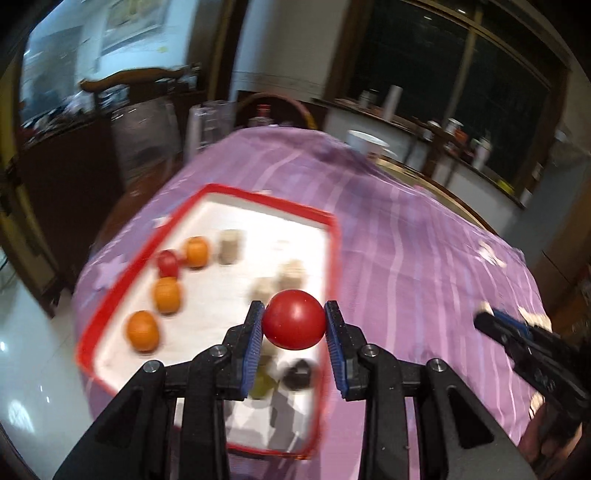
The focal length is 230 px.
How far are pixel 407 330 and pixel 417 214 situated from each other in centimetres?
31.4

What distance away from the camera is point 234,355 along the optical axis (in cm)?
7.2

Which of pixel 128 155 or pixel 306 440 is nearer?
pixel 306 440

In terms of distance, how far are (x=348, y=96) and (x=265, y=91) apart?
66.3 cm

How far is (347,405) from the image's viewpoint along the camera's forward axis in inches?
6.48

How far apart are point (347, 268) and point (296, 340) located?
202 millimetres

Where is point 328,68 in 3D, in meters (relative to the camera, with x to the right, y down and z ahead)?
(0.251, -1.307, 1.264)

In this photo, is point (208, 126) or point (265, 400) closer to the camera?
point (265, 400)

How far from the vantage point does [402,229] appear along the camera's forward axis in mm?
402

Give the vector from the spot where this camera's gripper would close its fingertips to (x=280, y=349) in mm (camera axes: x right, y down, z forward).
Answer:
(-12, 59, 64)

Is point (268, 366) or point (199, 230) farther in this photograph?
point (199, 230)

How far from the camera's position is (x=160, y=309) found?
179mm

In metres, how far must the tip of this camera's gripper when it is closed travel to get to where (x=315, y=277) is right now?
0.14

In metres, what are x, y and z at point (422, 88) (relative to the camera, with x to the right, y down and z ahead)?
(0.931, -1.166, 1.150)

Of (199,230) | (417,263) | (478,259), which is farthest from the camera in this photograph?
(478,259)

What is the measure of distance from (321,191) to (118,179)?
1.939 feet

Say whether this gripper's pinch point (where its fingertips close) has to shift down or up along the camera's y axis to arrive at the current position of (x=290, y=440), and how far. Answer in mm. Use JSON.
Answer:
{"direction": "down", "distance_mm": 119}

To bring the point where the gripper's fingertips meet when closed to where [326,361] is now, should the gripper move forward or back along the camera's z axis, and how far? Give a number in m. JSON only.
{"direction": "forward", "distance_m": 0.042}

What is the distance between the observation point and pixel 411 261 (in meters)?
0.33

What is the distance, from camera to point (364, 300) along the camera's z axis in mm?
259

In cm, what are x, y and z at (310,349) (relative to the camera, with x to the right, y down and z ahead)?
(1.6, 9.6, 20.1)

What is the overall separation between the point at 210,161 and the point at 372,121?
1443 mm

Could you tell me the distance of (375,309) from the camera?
0.25 m

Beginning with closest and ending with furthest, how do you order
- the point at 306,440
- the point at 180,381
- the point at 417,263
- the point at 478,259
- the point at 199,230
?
the point at 180,381 → the point at 306,440 → the point at 199,230 → the point at 417,263 → the point at 478,259

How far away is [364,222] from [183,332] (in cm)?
32.7

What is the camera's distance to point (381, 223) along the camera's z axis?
39.6 centimetres

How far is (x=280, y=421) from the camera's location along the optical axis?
14.5cm
